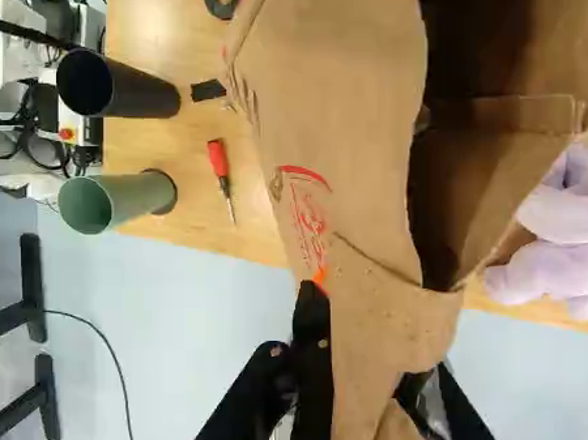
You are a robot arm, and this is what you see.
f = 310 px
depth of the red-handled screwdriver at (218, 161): 61 cm.
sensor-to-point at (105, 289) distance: 167 cm.
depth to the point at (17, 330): 189 cm.
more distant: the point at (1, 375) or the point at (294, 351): The point at (1, 375).
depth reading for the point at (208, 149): 61 cm.
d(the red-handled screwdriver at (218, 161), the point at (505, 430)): 179 cm.
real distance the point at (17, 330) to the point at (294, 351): 236 cm.
